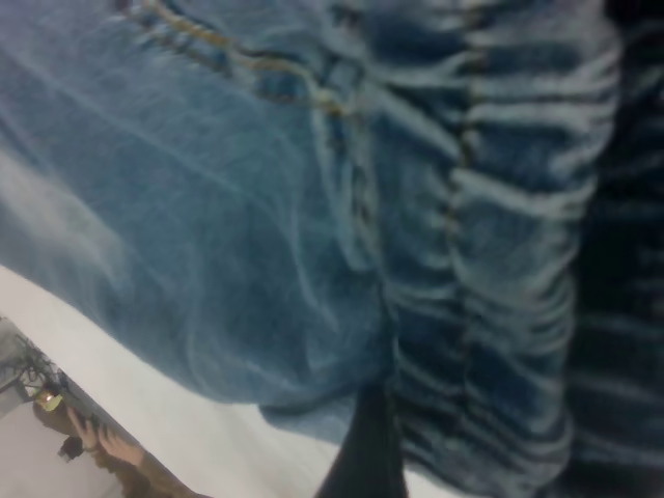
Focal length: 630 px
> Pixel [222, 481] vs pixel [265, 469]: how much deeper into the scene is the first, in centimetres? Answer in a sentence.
Pixel [222, 481] sits deeper in the scene than pixel [265, 469], by 15.8 centimetres.
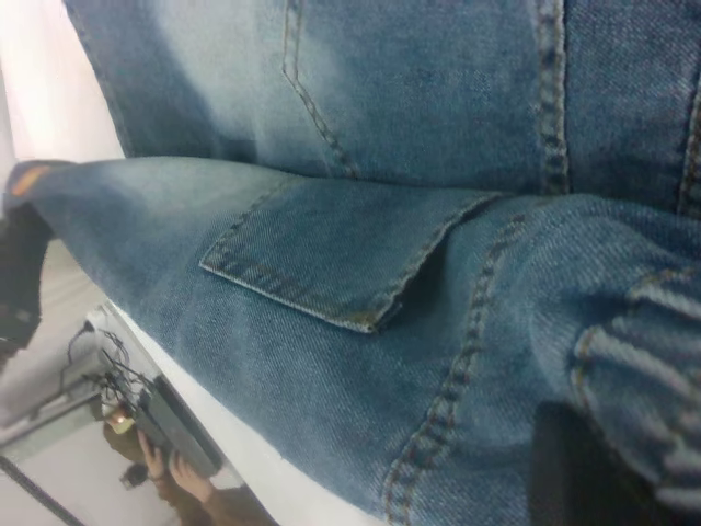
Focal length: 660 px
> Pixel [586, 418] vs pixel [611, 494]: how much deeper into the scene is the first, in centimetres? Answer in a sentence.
Pixel [586, 418] sits deeper in the scene than pixel [611, 494], by 2.1 centimetres.
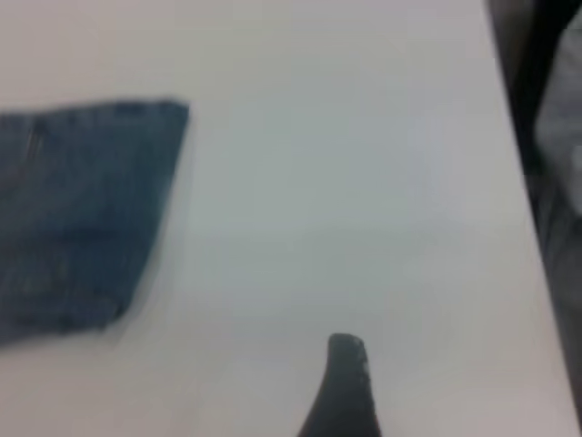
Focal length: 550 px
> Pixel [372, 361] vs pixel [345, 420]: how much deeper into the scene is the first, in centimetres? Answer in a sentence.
Pixel [372, 361] sits deeper in the scene than pixel [345, 420], by 30.1 centimetres.
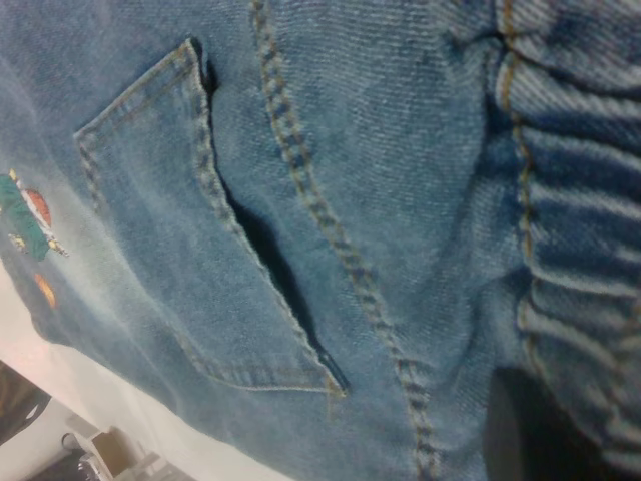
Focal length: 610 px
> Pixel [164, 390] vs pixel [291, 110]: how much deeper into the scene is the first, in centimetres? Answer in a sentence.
Pixel [164, 390] sits deeper in the scene than pixel [291, 110], by 19.6 centimetres.
